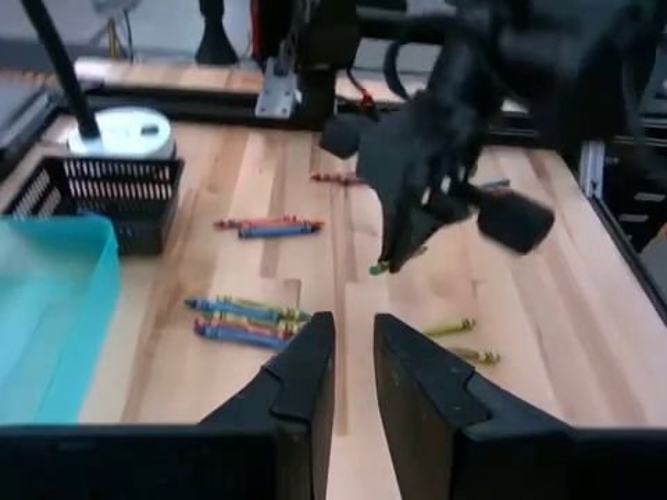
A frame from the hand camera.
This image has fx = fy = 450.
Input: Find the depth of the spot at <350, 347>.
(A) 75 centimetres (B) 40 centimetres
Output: B
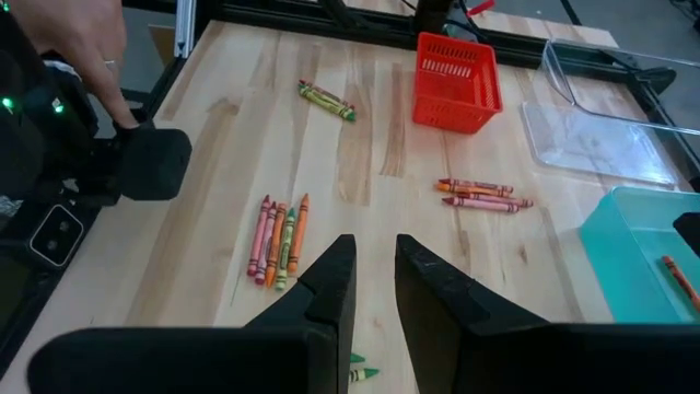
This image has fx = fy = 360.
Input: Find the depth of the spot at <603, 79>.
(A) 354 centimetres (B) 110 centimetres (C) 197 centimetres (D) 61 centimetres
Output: D
